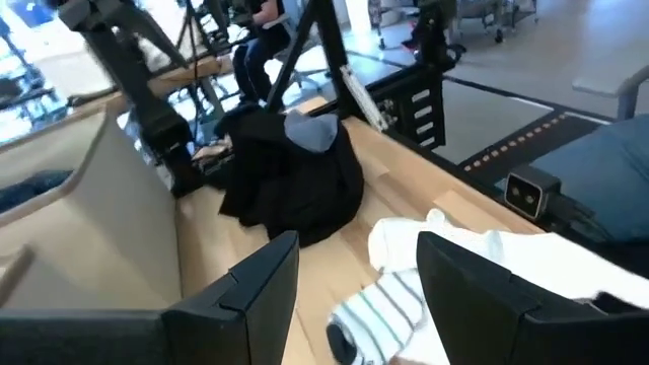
What's the spacing between the jaw tips and the black cloth @ [294, 192]? Use a full sentence.
Answer: The gap from the gripper tips to the black cloth @ [294, 192] is around 32.5 centimeters.
